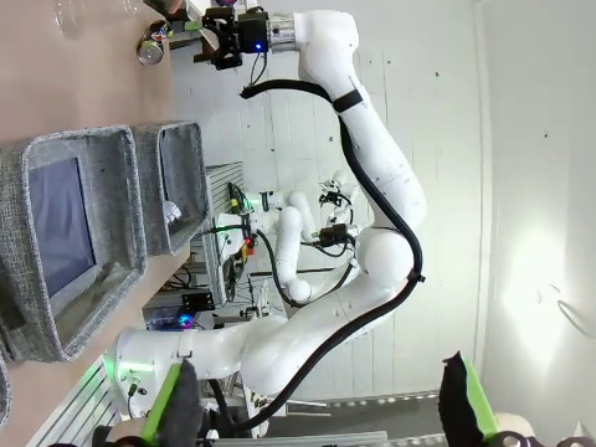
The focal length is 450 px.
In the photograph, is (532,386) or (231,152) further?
(231,152)

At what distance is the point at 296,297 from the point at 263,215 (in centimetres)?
40.7

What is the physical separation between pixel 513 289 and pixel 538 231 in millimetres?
605

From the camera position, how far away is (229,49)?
85.2 cm

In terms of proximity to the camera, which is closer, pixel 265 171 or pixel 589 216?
pixel 589 216

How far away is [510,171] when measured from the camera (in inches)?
119.79

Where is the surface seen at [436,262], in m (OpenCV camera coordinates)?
(1.177, 0.323, 3.699)

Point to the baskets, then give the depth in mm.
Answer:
[55,239], 508 mm

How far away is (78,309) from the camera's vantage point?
50.9 centimetres

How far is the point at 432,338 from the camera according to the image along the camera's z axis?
12.730 ft

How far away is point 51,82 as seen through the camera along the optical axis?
1.684 ft

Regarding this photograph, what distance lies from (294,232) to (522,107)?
73.91 inches

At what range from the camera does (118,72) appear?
72.6 centimetres

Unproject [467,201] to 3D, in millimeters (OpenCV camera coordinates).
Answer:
(1408, -193, 3571)

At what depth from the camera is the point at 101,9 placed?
0.53m

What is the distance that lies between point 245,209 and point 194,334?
1378 millimetres

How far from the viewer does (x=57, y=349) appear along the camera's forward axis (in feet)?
1.23

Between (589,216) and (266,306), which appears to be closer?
(589,216)
